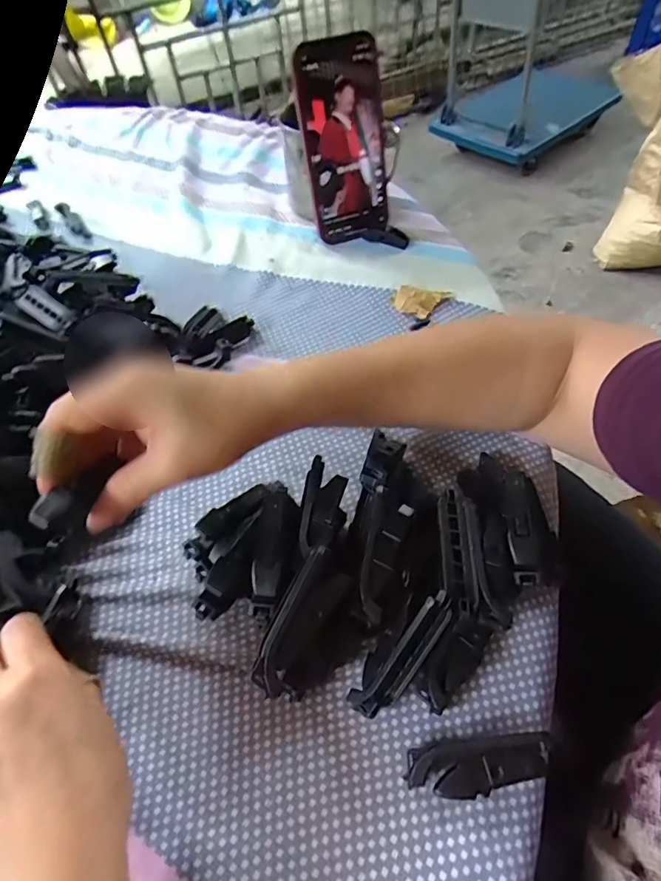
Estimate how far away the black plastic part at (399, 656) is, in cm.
24.7
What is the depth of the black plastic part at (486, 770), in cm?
23.5
